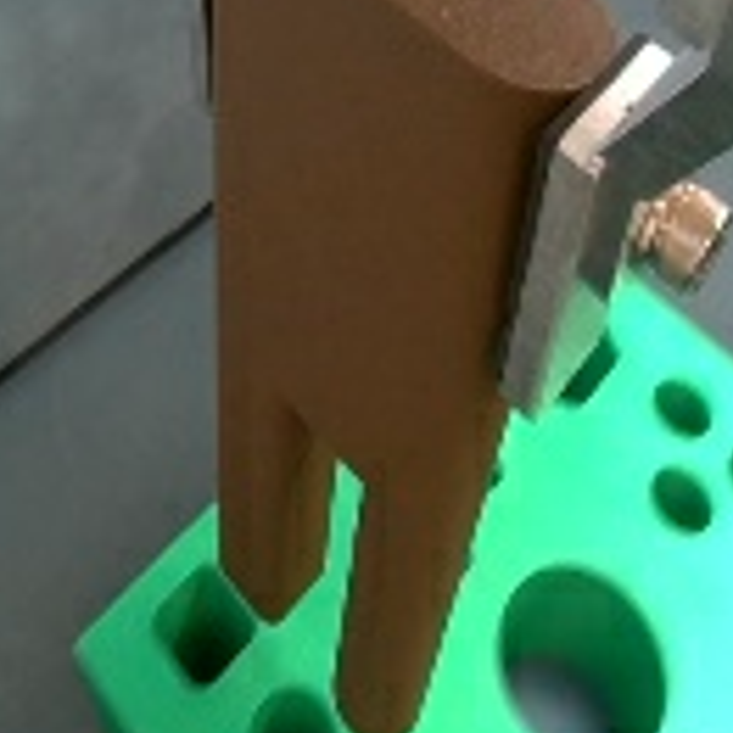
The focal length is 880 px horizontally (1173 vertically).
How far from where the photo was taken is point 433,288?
0.13 m

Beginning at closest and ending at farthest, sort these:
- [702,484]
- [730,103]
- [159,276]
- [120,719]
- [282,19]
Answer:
[730,103], [282,19], [120,719], [702,484], [159,276]

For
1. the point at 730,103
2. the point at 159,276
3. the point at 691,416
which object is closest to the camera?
the point at 730,103

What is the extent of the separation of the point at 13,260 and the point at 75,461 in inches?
2.87

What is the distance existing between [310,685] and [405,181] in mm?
168

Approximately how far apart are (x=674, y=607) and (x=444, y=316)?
19.0 cm

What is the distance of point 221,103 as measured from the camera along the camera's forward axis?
0.15 metres

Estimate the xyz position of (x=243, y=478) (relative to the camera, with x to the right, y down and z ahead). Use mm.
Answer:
(-29, 20, 204)

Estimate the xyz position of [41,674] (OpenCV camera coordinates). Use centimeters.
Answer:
(-11.8, 8.4, 31.1)

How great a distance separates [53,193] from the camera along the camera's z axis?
38.1 centimetres

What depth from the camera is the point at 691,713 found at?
27.0 centimetres

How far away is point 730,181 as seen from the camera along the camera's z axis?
0.48 m

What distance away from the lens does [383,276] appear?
0.14 metres

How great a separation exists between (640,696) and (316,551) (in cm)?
13.2

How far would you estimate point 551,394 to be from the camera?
13.1cm

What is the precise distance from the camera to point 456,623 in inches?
10.97

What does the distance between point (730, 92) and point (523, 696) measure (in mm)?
248

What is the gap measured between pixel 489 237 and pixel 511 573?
0.18 meters

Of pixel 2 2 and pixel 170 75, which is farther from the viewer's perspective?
pixel 170 75

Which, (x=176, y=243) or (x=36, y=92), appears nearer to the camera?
(x=36, y=92)

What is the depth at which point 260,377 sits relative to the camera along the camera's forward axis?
17.9 cm

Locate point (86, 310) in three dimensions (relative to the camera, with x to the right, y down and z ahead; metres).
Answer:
(-0.129, -0.019, 0.398)

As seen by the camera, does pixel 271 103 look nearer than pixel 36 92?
Yes
